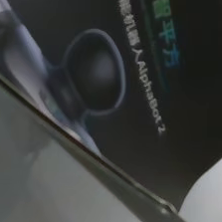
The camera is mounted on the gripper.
Give the depth of the surface at (x=42, y=186) relative to the camera. I need it in meters.
0.372 m.
Along the viewing direction, how far away is the surface at (x=63, y=200) in meters?
0.390 m.
How far from the camera would you say the surface at (x=35, y=189) is in meters?
0.364 m.
